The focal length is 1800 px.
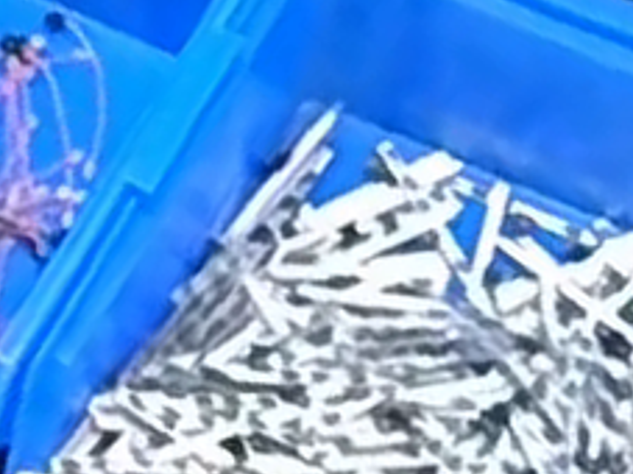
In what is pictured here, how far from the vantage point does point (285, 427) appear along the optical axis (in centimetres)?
35.2

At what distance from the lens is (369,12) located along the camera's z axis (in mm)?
404

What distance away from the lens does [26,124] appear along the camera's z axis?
1.321ft

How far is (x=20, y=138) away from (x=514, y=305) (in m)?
0.12

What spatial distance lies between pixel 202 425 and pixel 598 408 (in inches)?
3.37

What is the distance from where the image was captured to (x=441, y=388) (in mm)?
367

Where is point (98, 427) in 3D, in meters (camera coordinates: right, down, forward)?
(-0.042, 0.037, 0.343)

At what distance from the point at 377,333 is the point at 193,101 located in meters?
0.07

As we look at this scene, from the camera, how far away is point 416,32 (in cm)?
40.4

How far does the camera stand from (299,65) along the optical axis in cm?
40.9

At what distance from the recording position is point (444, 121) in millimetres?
409

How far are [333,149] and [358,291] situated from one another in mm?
35

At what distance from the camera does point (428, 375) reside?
0.37 metres

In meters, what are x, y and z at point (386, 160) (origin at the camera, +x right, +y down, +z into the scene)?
(0.015, -0.017, 0.407)

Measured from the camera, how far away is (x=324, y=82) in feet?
1.35

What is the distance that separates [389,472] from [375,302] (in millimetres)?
49

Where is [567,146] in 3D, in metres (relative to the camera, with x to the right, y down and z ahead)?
(0.055, -0.020, 0.407)

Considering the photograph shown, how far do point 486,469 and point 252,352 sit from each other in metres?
0.05
